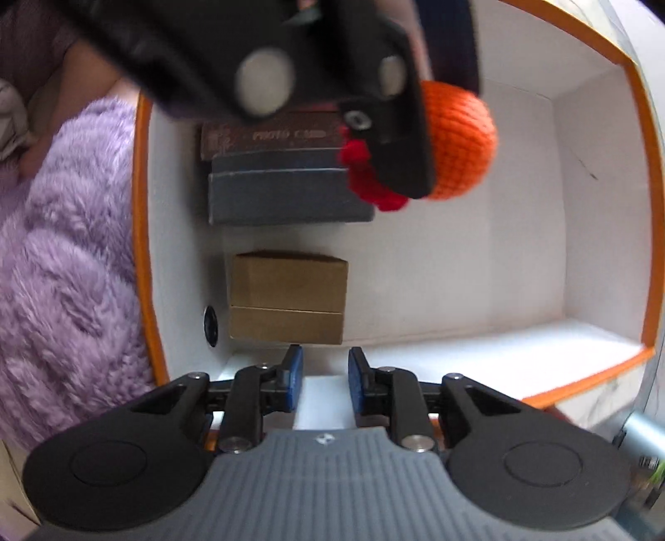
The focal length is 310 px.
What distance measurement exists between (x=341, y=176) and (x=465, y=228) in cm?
12.8

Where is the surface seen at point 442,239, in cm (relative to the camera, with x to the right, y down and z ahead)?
(8.3, -3.0, 21.8)

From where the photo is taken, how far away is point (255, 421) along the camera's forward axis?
0.214 feet

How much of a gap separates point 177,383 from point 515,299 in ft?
0.816

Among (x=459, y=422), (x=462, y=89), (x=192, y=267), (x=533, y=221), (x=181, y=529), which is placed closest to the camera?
(x=181, y=529)

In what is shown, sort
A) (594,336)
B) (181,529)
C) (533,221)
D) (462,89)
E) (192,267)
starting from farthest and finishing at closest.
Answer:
(533,221), (594,336), (192,267), (462,89), (181,529)

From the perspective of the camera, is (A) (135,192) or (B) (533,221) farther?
(B) (533,221)

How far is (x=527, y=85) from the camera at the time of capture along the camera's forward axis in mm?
194

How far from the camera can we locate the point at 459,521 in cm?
3.3

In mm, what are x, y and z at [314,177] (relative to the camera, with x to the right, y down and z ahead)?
(-6, -46, 134)

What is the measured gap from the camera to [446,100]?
80mm

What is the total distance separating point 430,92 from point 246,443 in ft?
0.354

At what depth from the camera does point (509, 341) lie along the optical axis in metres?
0.193

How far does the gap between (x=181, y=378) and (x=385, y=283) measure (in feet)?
0.532

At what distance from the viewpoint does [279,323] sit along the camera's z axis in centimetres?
16.0

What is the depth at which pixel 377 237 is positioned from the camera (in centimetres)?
21.4

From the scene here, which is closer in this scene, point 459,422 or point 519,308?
point 459,422

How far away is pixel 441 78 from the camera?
9.0 centimetres

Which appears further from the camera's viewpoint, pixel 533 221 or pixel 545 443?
pixel 533 221

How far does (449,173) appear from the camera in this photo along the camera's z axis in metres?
0.093

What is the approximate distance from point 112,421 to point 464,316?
0.232 m

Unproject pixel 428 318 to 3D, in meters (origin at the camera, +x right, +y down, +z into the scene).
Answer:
(0.074, 0.029, 0.224)

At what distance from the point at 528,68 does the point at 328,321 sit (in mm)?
249
